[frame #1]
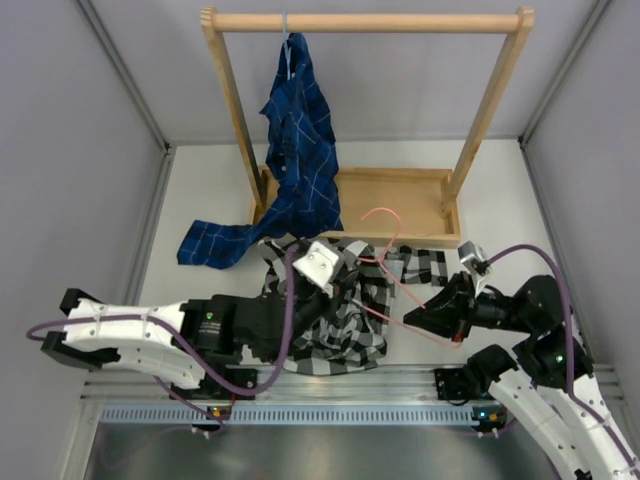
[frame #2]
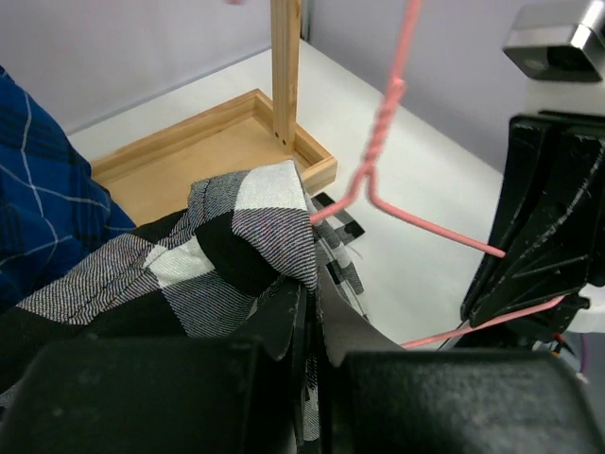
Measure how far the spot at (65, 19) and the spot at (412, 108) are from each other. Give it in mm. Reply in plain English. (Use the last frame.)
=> Estimated: 663 millimeters.
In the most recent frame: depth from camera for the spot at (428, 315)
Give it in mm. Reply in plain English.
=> 522 millimeters.
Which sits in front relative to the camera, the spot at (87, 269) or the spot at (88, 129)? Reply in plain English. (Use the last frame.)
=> I'd say the spot at (87, 269).
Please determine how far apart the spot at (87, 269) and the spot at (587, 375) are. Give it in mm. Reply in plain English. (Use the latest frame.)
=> approx 593 millimeters
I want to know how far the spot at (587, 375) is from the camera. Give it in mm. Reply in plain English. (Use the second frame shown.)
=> Close to 481 millimeters.
